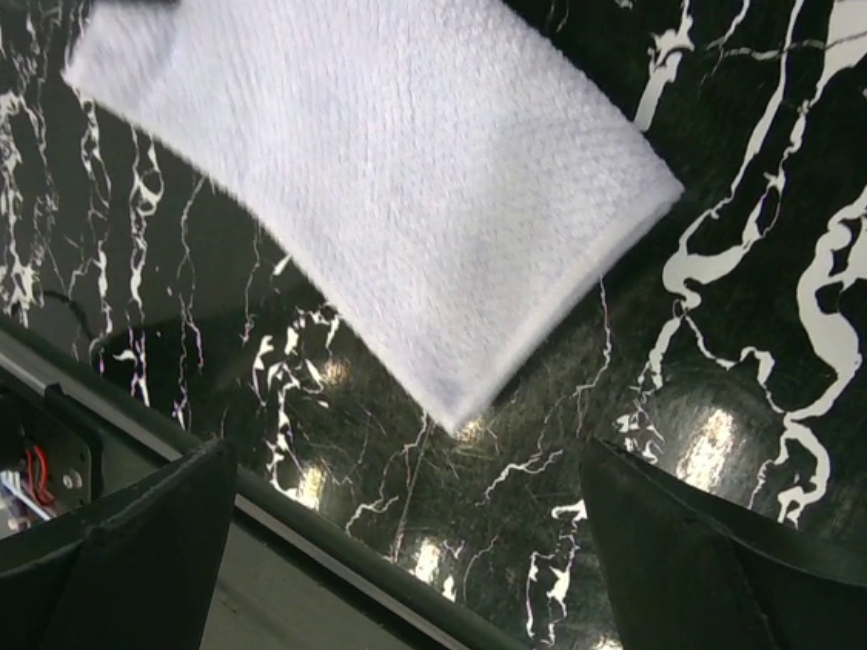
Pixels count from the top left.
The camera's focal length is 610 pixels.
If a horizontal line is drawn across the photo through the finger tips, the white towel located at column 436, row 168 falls above it.
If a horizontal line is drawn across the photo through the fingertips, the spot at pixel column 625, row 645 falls below it.
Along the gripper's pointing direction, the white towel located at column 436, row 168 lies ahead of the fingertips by 122 millimeters.
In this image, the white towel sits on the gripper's right.
